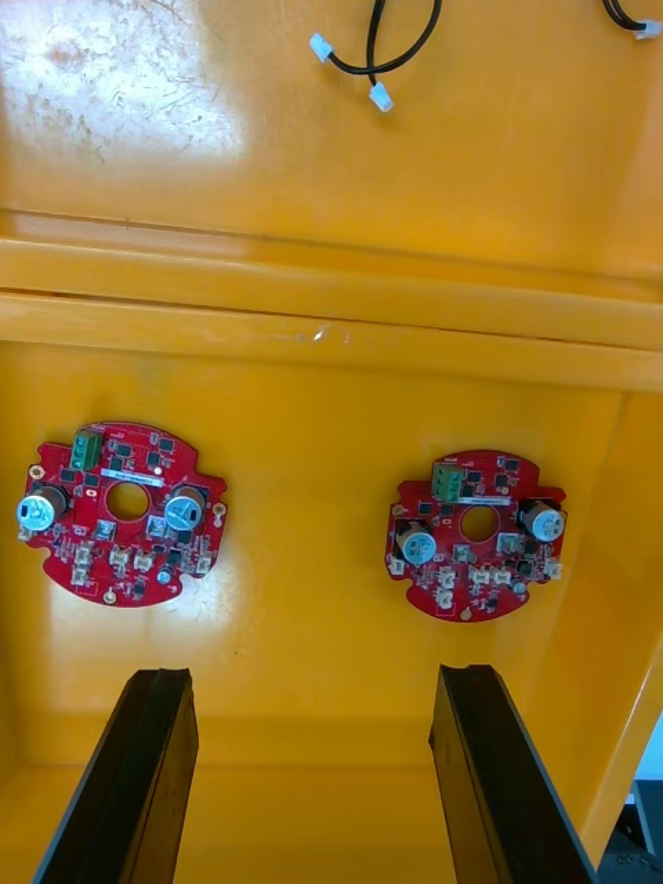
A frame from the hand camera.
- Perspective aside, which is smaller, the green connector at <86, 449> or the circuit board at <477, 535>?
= green connector
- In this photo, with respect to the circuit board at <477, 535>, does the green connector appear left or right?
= left
